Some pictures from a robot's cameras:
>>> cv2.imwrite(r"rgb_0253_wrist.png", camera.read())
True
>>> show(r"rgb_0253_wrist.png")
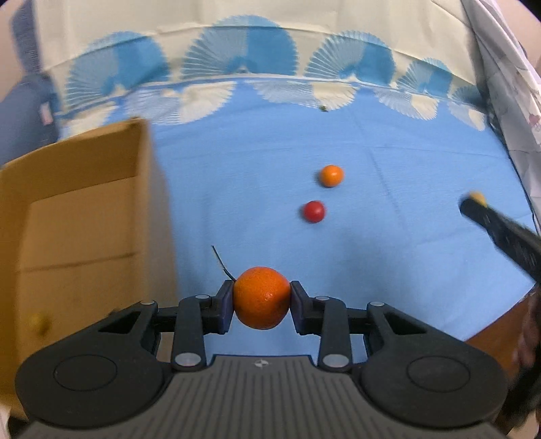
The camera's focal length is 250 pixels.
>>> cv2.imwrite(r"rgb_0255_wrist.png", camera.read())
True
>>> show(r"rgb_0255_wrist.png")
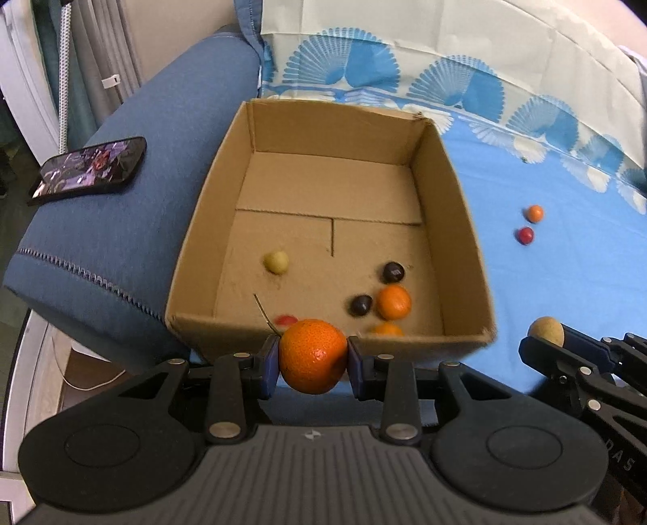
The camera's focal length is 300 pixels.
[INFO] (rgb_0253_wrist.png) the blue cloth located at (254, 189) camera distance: 14.9 in
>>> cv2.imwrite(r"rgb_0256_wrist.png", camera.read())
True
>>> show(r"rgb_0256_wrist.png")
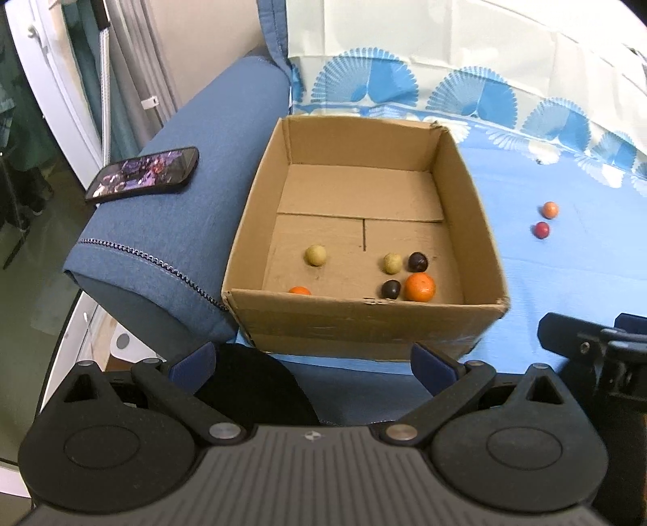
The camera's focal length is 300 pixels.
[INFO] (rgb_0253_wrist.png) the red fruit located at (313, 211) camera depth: 13.6 in
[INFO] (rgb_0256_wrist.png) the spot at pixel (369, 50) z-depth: 22.4 in
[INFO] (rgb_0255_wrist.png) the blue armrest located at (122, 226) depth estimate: 9.4 in
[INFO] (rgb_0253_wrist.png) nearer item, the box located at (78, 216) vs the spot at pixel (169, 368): The spot at pixel (169, 368)
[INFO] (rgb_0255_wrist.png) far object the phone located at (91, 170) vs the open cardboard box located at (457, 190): The open cardboard box
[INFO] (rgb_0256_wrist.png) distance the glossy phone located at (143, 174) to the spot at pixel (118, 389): 12.6 in
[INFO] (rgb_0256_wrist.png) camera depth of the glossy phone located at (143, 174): 12.4 in
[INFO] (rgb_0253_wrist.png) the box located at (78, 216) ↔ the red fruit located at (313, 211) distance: 13.8 in
